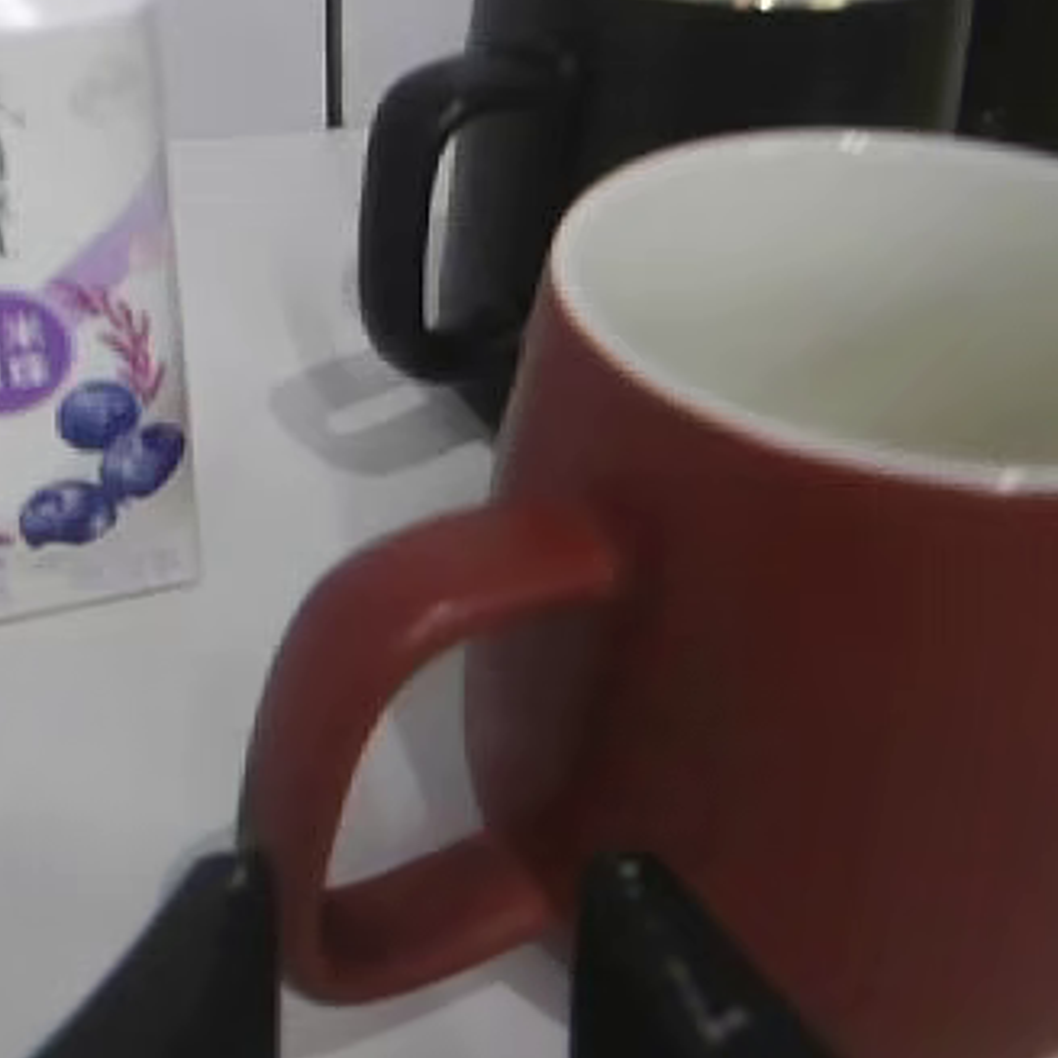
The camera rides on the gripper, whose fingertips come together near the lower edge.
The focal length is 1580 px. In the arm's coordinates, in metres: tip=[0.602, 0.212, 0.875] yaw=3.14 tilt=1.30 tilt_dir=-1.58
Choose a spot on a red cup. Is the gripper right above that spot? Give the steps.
Red cup: pixel (908, 562)
Going straight down, the gripper lands: below the picture
Gap right in the picture ≈ 0.042 m
Gap up in the picture ≈ 0.035 m
Picture right, in the arm's axes = (cos(yaw), sin(yaw)) = (cos(3.14), sin(3.14)) = (-1.000, 0.002)
Picture up, in the arm's axes = (-sin(yaw), cos(yaw)) = (-0.002, -1.000)
Move = gap right · picture right + gap up · picture up = 0.042 · (-1.000, 0.002) + 0.035 · (-0.002, -1.000) = (-0.042, -0.035) m
Target = tip + move = (0.602, 0.212) + (-0.042, -0.035) = (0.560, 0.177) m
Distance to move = √((-0.042)² + (-0.035)²) = 0.055 m
Lined up (within 0.02 m)? 0.055 ≥ 0.02, so no
